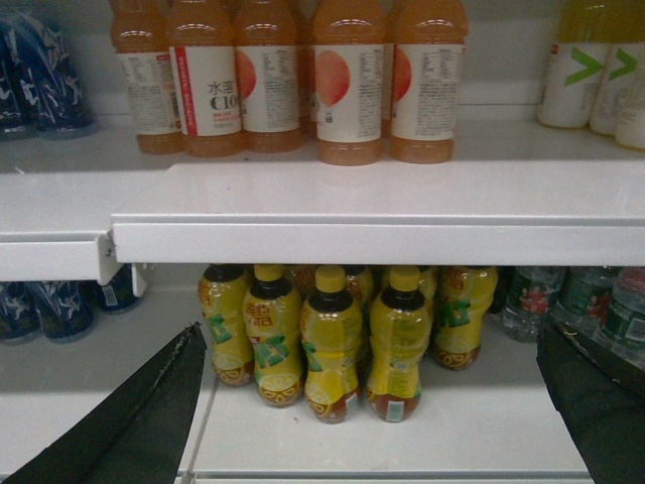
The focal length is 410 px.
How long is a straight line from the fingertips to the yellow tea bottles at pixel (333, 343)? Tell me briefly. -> It's 12.8 in.
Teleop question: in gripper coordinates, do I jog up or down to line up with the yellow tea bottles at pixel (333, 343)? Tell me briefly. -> Go down.
